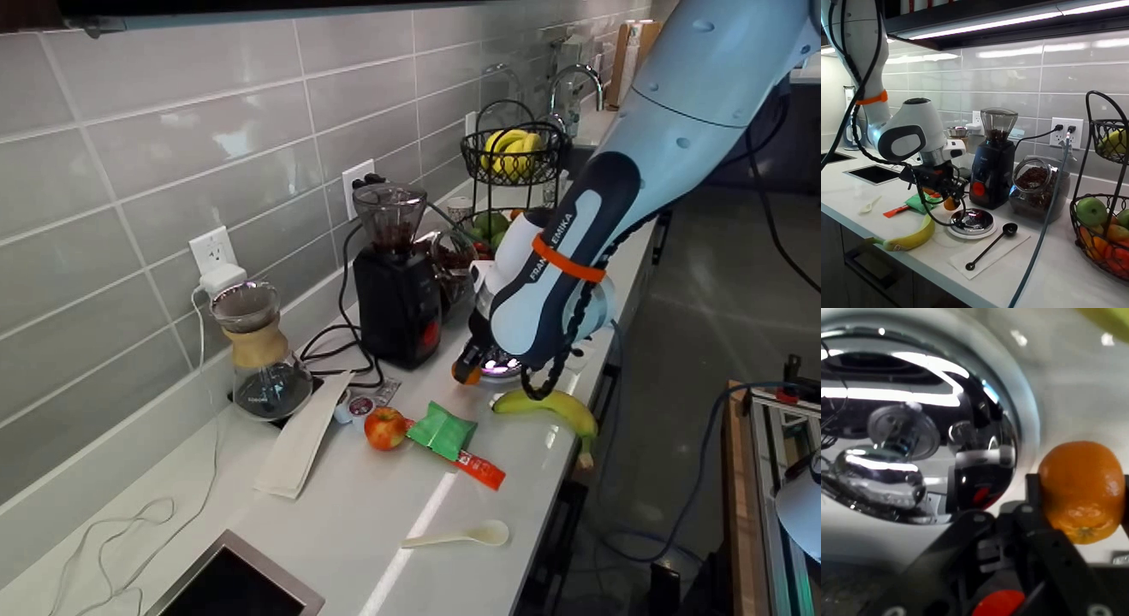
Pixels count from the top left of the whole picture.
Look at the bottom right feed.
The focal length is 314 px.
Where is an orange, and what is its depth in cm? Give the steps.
Location: (1081, 496)
Edge pixels: (1076, 441), (1091, 543)
Apparent span = sqrt((1091 - 1076)^2 + (543 - 441)^2) = 103 px
True span ≈ 5.0 cm
Depth = focal length * true span / apparent span = 314 * 5.0 / 103 = 15.2 cm
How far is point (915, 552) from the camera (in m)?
0.277
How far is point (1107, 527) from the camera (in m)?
0.147
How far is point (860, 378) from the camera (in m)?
0.137
